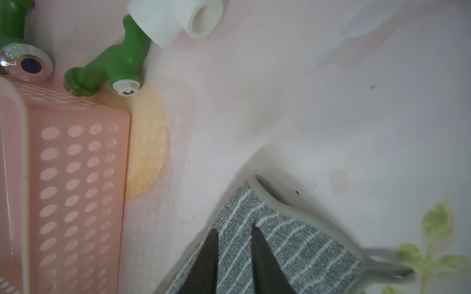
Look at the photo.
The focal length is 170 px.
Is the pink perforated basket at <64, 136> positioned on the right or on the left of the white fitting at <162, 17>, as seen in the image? Left.
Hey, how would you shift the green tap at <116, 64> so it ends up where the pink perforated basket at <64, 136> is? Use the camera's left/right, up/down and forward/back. Left: 0.022 meters, then down: 0.063 meters, then back: 0.026 meters.
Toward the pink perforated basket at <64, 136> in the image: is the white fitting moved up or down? Down.
